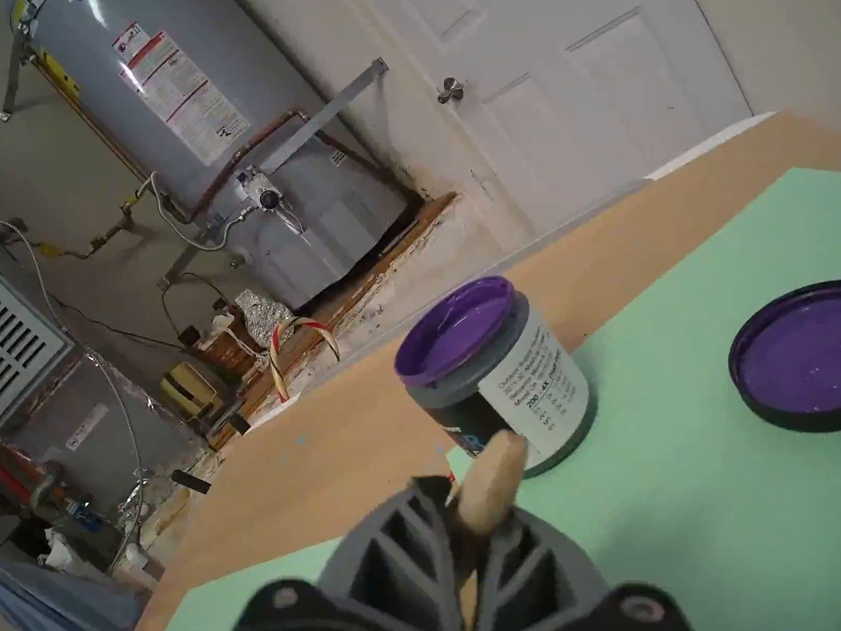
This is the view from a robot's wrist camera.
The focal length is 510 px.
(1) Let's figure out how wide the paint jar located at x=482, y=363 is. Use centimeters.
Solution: 6.6 cm
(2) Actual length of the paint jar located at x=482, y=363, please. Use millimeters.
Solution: Around 103 mm long.
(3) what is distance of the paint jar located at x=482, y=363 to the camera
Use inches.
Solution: Around 8.4 in.
